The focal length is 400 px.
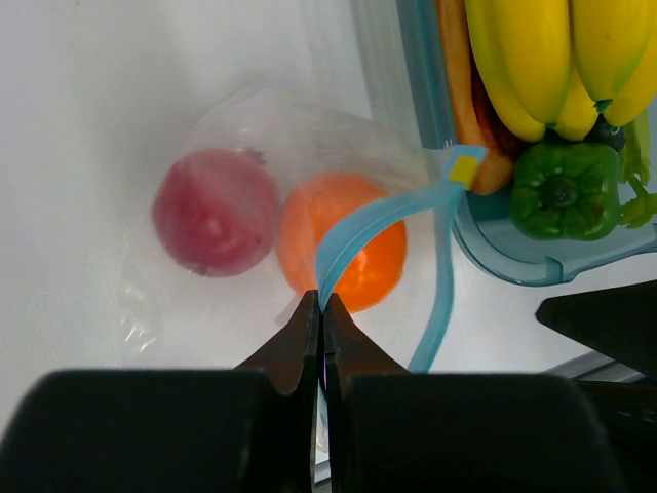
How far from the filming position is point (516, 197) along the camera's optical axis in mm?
299

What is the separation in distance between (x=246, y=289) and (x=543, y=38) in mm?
252

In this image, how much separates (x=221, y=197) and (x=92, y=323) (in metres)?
0.149

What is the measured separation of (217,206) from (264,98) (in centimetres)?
10.7

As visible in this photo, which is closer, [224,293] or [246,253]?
[246,253]

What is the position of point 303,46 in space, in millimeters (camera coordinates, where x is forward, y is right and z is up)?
(295, -20, 151)

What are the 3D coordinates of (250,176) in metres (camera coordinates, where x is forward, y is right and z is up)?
(0.256, -0.051, 0.047)

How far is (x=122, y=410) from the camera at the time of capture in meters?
0.031

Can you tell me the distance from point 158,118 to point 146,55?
0.138 ft

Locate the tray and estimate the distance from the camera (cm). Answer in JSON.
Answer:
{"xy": [481, 254], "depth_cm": 26.3}

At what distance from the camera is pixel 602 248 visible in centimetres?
29.0

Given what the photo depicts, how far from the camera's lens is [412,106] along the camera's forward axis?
319mm

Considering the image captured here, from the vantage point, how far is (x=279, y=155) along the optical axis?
0.998 ft

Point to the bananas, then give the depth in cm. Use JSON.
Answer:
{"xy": [554, 51], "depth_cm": 21.5}

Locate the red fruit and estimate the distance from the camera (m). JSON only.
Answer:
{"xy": [216, 212], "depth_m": 0.234}

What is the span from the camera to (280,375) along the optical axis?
73 millimetres

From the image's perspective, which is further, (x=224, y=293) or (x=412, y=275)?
(x=412, y=275)

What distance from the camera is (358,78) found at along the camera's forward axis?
1.010ft

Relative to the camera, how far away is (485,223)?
32.7cm

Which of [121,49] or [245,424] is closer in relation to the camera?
[245,424]

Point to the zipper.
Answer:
(379,210)
